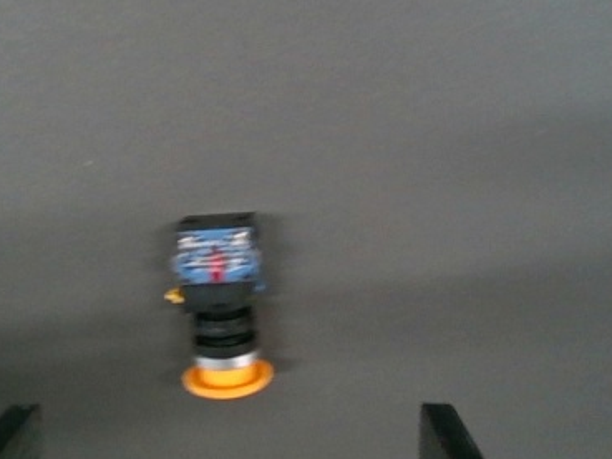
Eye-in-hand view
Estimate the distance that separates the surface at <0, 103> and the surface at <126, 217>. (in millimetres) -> 76 millimetres.
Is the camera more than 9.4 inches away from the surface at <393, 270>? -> Yes.
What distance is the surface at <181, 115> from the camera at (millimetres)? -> 283 millimetres.
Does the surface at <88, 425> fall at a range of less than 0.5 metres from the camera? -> Yes.
